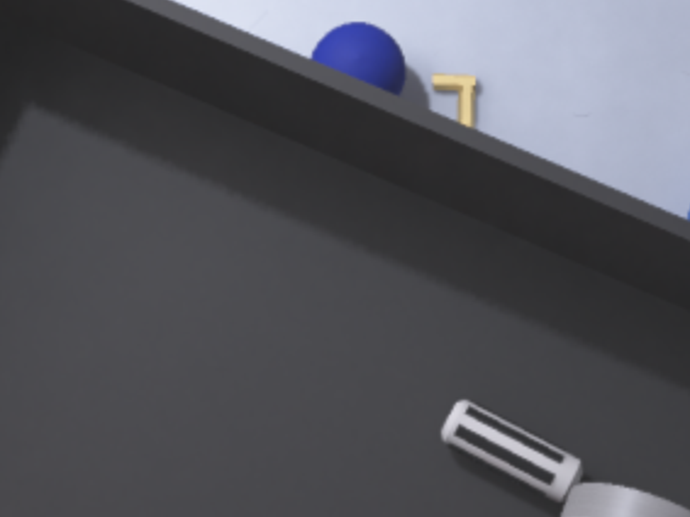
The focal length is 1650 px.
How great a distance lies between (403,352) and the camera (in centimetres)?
72.2

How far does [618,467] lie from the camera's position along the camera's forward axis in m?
0.711

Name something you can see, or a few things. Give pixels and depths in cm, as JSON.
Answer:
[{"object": "screwdriver", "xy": [510, 449], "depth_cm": 69.3}]

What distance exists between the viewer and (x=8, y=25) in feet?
2.470

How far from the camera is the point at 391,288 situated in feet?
2.387
